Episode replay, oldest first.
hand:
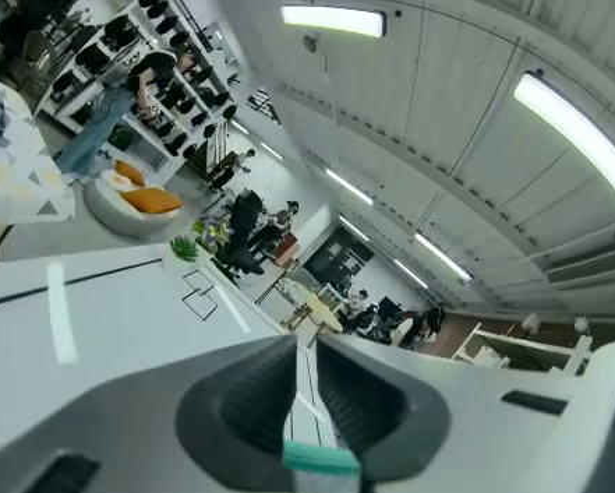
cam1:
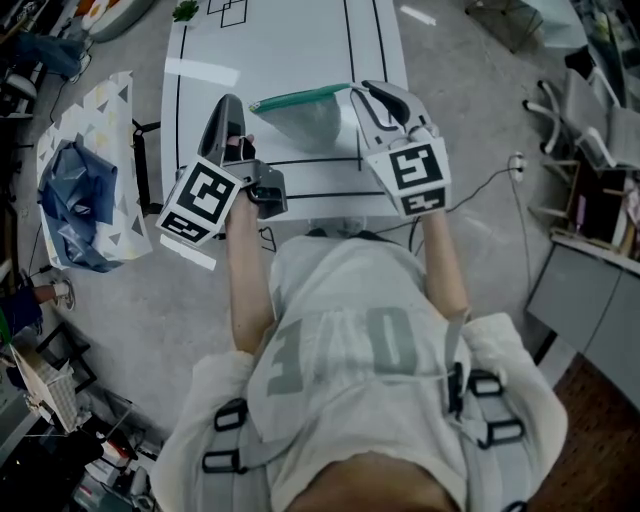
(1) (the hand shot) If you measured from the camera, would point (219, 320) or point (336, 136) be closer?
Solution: point (219, 320)
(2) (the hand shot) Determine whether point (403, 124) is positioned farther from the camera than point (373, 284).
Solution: no
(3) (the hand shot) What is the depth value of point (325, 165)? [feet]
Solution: 15.1 ft
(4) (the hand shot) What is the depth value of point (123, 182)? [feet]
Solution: 5.2 ft
